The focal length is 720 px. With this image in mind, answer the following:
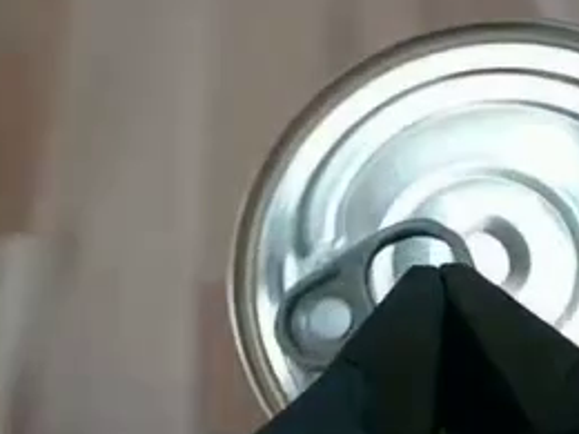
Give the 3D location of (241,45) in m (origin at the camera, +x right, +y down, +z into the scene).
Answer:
(-0.012, -0.045, 0.191)

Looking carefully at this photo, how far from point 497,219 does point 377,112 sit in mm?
40

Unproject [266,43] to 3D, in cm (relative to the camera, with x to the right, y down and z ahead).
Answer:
(-0.6, -4.6, 19.0)

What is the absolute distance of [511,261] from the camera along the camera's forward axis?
0.485 ft

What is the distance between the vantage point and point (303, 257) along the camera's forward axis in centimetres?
16.2

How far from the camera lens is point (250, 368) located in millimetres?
156

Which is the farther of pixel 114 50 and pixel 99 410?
pixel 114 50

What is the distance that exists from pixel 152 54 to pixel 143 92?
0.012 meters

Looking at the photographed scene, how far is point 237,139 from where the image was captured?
180 millimetres

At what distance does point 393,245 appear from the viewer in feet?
0.514

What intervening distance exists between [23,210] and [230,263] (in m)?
0.059

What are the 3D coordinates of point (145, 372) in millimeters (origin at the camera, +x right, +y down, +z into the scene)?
(-30, 33, 163)

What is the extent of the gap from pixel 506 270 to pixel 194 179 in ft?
0.254

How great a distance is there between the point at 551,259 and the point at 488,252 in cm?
1.3

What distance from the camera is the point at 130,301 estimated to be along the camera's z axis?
170 mm

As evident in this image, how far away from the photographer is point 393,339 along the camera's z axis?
3.09 inches

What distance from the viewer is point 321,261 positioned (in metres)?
0.160

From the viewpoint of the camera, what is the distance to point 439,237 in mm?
153

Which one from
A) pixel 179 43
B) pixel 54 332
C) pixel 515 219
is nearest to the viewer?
pixel 515 219

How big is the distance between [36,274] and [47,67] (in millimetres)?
62

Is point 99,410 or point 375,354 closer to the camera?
point 375,354

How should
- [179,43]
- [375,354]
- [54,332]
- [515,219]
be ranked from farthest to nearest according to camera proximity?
1. [179,43]
2. [54,332]
3. [515,219]
4. [375,354]

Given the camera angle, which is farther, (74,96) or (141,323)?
(74,96)
